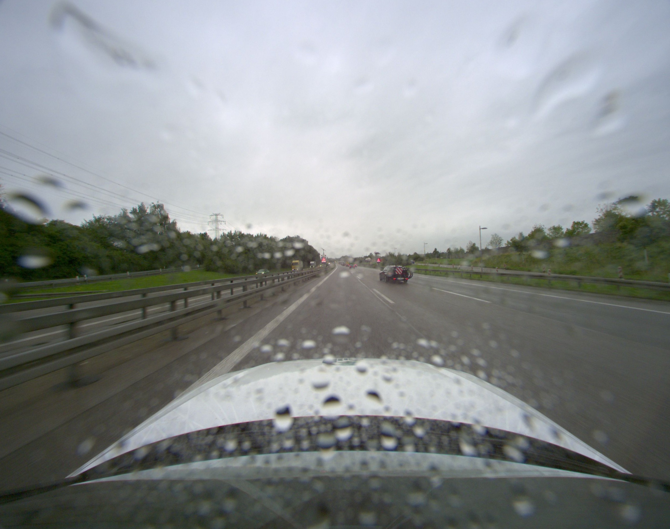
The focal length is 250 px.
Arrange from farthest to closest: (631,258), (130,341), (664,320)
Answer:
(631,258) → (664,320) → (130,341)

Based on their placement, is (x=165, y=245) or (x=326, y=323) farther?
(x=165, y=245)

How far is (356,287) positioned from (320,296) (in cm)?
589

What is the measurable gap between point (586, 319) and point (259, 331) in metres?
8.44

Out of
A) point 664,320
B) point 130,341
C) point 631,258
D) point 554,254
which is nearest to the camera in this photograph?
point 130,341

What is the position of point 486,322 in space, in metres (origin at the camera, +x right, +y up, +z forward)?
(3.73, -1.50, 6.39)

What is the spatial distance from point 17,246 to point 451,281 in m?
52.6

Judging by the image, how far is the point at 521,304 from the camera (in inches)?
363

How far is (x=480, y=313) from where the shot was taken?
7634 millimetres

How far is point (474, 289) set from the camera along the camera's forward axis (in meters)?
14.6

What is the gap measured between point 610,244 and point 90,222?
302ft

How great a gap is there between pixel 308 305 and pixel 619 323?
8789mm

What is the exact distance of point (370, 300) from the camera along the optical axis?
10.7 m

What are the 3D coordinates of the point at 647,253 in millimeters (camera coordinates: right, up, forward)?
(28831, 937, 23445)

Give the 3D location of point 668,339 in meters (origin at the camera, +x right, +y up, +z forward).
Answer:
(6.42, -1.47, 4.90)

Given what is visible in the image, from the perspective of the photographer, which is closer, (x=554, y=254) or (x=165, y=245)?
(x=554, y=254)

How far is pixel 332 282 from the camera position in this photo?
22428mm

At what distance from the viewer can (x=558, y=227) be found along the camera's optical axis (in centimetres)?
7878

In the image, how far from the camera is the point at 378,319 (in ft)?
22.8

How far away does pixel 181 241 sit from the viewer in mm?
75948

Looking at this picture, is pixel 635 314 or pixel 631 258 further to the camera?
pixel 631 258

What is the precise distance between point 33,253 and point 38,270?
241cm

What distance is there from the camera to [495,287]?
1593cm
